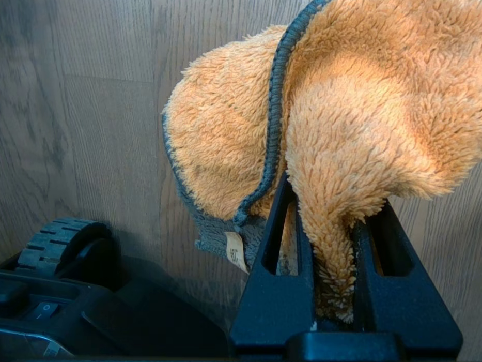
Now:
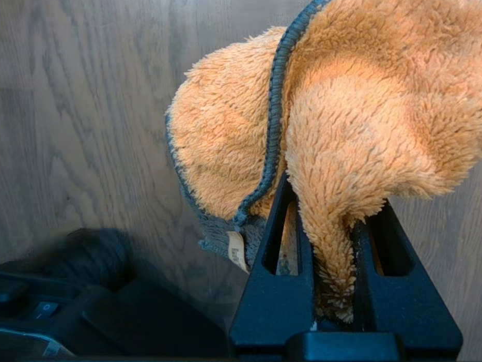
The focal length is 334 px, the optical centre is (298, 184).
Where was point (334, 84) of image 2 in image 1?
moved
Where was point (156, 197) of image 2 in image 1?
[23, 168]
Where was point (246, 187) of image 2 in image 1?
moved
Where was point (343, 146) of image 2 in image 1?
moved
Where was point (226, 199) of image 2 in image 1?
moved
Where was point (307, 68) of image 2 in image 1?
moved
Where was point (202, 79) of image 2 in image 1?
moved
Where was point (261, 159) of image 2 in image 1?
moved
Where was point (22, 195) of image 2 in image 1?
out of view
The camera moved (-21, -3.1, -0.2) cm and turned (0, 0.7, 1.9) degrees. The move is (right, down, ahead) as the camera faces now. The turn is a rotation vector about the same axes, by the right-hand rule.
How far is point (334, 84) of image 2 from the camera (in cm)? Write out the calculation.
Same point in image 1: it moved, so can't triangulate
Depth ≈ 9.6 cm
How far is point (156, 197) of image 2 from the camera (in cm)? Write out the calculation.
Same point in image 1: (23, 168)
Lens distortion: small
Corrected for the turn = (23, 168) rotated by (0, -0.7, -1.9) degrees = (16, 177)
Shift in x = 16 − 156 = -140 px
Pixels from centre = 16 − 298 = -282 px
Depth = (focal length × move right − pixels from centre × move ahead) / shift = (334 × (-21) − (-282) × (-0.2)) / (-140) = (-7014 − 56.4) / (-140) = -7070.4 / (-140) = 50.5 cm
